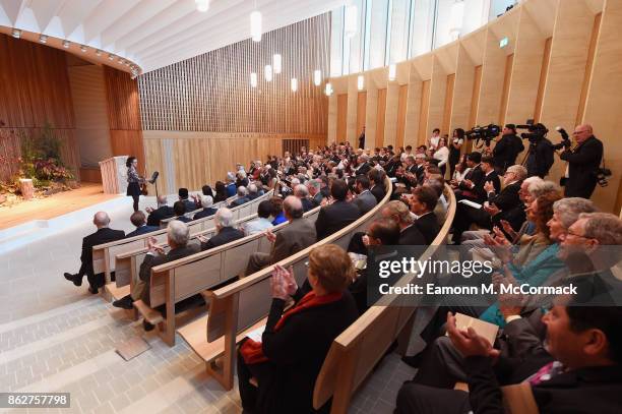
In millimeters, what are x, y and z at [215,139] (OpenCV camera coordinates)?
(-3845, -2714, 12945)

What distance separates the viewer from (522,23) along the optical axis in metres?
5.83

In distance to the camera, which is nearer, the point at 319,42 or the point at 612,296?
the point at 612,296

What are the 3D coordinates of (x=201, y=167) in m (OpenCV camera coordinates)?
(-4.34, -1.57, 12.70)

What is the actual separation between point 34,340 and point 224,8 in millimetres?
6717

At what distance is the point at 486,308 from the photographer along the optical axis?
6.80ft

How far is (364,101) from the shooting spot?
14.4 metres

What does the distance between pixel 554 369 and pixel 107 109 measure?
45.2 ft

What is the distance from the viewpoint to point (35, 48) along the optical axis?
1011cm

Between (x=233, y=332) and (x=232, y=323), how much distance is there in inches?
2.7

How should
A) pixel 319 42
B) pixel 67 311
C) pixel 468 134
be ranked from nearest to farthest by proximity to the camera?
pixel 67 311 < pixel 468 134 < pixel 319 42

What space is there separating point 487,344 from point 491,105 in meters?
7.50

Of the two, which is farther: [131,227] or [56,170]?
[56,170]

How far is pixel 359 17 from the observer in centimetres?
1395

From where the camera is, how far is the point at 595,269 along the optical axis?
133 cm

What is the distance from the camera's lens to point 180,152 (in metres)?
12.0

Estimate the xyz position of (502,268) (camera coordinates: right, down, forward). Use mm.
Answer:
(1352, 430, 2258)

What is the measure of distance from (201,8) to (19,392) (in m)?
4.36

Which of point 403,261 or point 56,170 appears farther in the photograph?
point 56,170

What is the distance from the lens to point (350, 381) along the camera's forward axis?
1508mm

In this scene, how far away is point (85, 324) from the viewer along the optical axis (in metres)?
3.19

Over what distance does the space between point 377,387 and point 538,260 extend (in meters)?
1.30

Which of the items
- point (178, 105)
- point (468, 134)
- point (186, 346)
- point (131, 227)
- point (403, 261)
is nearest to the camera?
point (403, 261)
